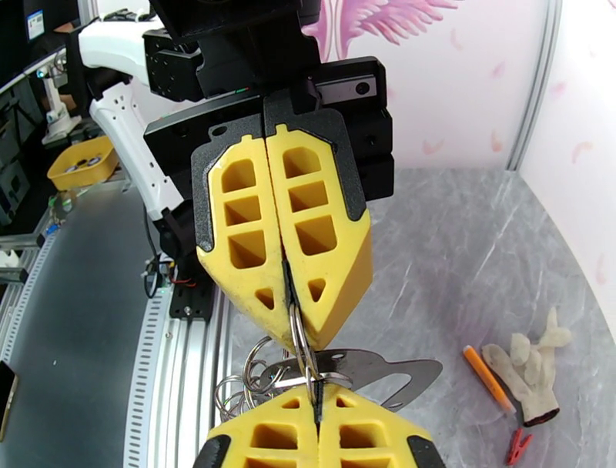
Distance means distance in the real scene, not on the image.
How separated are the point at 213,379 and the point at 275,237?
1.258ft

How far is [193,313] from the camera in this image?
455 millimetres

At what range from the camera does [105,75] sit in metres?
0.29

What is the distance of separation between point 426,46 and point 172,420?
2.654 ft

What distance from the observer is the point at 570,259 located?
0.54m

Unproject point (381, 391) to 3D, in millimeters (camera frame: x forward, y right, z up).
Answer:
(380, 85, -201)

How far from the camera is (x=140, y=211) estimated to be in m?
0.62

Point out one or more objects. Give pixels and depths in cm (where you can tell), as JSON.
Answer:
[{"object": "red clip", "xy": [517, 445], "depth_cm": 29.5}, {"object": "dark flat keyring", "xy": [376, 373]}, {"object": "orange pen-like stick", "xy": [486, 379], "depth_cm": 37.4}, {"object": "pale glove", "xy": [530, 369], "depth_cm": 35.5}, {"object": "small split ring", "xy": [299, 338]}]

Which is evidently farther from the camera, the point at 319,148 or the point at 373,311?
the point at 373,311

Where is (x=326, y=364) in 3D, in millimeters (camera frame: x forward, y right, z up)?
(94, 3, -39)

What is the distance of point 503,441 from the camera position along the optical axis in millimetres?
312

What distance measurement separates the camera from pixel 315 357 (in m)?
0.09

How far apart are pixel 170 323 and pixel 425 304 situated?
39.5cm

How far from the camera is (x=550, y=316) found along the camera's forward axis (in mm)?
406

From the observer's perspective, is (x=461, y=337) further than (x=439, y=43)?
No

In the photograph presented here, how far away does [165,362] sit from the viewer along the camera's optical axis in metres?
0.40

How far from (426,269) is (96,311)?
57.5 centimetres
